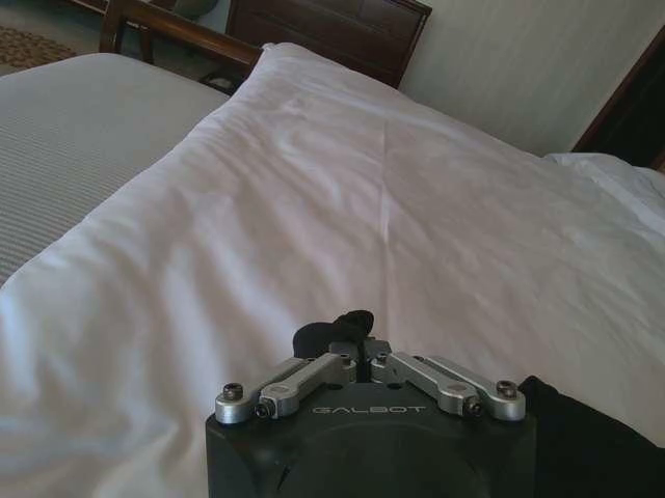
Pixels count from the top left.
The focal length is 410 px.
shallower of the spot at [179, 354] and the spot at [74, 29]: The spot at [179, 354].
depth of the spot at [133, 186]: 43.2 centimetres.
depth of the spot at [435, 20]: 280.2 centimetres.
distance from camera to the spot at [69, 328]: 26.6 centimetres.
